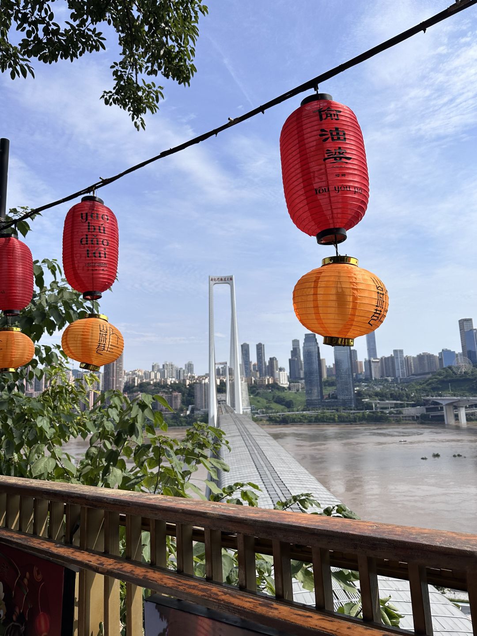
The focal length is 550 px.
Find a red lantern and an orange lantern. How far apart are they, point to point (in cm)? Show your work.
Red lantern: at (324, 169), depth ≈ 172.3 cm
Orange lantern: at (340, 300), depth ≈ 166.5 cm
Gap across the image ≈ 41.9 cm
Depth gap = 172.3 - 166.5 = 5.8 cm
Total distance = √(gap across the image² + depth gap²) = √(41.9² + 5.8²) = 42.3 cm
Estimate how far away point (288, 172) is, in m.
1.778
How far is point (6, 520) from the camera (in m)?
1.760
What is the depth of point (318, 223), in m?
1.720
